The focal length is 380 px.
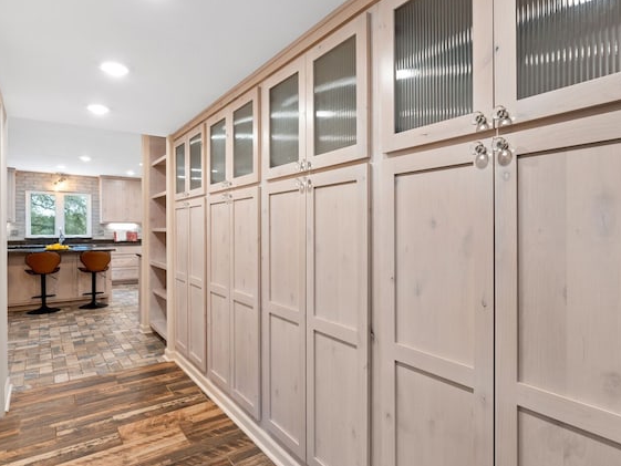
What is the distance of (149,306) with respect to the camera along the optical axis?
4.61m

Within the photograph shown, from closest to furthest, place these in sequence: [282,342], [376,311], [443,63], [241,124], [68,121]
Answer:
1. [443,63]
2. [376,311]
3. [282,342]
4. [241,124]
5. [68,121]

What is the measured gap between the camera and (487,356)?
1120 mm

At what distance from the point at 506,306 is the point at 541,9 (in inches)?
32.1

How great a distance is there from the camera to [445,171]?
1.25m

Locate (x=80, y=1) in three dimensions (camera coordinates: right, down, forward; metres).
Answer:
(-0.96, -0.97, 1.58)

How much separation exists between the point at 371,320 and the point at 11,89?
282cm

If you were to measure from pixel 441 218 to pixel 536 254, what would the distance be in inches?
12.3

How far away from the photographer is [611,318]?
0.89 meters

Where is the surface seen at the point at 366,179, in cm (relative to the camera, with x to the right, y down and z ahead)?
(23, -21, 152)

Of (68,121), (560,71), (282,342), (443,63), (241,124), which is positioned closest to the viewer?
(560,71)

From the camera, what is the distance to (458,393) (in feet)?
3.98

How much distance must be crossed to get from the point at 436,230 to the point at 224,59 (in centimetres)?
158

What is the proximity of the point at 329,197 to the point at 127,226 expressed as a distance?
883cm

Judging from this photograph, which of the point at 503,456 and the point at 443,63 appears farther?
the point at 443,63

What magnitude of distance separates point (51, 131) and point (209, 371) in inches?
157

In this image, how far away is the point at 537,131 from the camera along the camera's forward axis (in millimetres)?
1017

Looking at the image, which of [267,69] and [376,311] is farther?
[267,69]

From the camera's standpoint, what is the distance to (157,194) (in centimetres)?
438

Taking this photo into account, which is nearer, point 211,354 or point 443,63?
point 443,63

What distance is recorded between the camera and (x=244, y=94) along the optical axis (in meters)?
2.48

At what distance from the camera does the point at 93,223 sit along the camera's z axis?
29.4ft

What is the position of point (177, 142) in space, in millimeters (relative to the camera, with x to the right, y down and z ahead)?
(-1301, -889, 3703)
